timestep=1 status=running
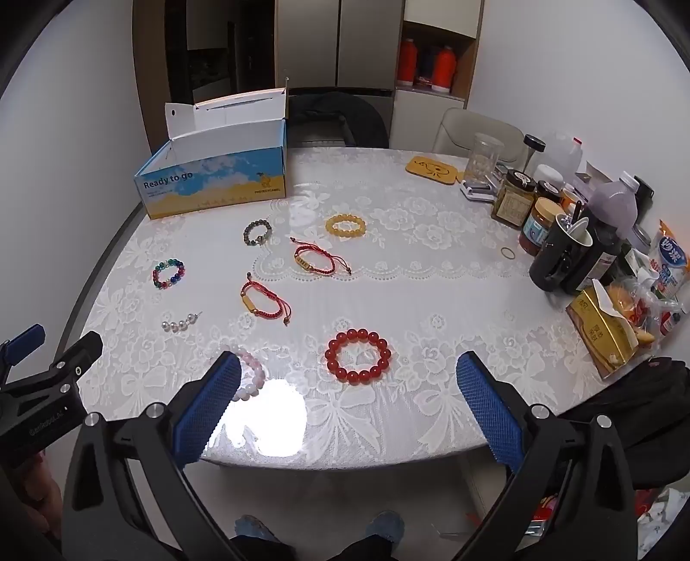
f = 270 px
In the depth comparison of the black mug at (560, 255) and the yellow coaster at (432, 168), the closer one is the black mug.
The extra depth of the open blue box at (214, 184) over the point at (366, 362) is 6 inches.
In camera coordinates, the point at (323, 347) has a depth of 13 inches.
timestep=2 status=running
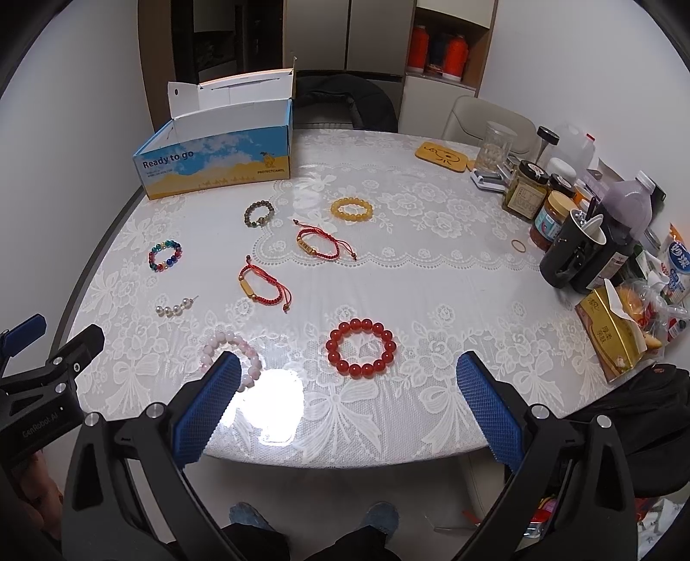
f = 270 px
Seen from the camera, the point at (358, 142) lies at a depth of 25 inches.
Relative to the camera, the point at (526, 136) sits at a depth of 30 inches.
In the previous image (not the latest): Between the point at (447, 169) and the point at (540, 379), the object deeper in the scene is the point at (447, 169).
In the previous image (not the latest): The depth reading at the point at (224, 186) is 19 inches.
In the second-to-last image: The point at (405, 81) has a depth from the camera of 54 inches.
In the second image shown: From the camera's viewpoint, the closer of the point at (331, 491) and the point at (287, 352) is the point at (287, 352).
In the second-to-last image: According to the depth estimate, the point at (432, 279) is 16 inches from the camera.
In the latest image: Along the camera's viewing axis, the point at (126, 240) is 15 inches out.
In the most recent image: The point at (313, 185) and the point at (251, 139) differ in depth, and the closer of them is the point at (251, 139).
